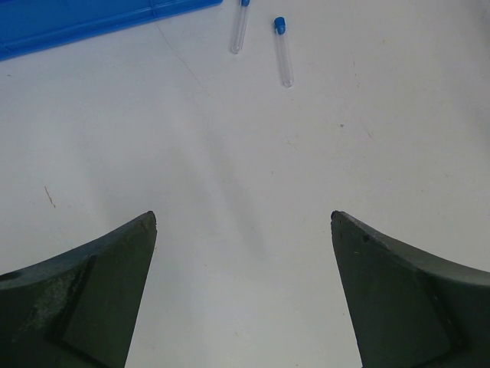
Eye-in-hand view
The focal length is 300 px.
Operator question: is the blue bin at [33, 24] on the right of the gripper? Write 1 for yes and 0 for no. 0
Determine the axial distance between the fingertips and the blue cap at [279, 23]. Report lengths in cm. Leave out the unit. 30.4
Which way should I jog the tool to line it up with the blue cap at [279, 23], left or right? right
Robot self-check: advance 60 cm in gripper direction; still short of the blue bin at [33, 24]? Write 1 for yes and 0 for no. 0
